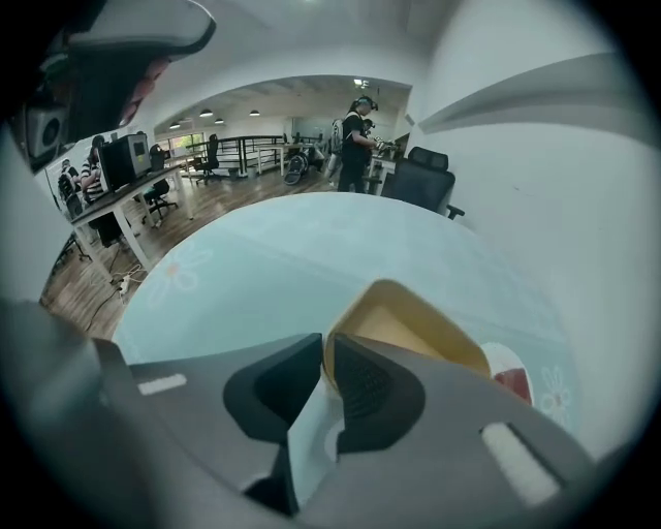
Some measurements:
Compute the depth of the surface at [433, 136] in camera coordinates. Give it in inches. 58.4in
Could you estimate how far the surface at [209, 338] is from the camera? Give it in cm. 15.4cm
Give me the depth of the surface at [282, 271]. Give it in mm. 252mm
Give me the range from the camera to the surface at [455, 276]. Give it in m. 0.285m
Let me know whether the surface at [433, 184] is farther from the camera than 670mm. yes
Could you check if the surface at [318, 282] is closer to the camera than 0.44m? yes
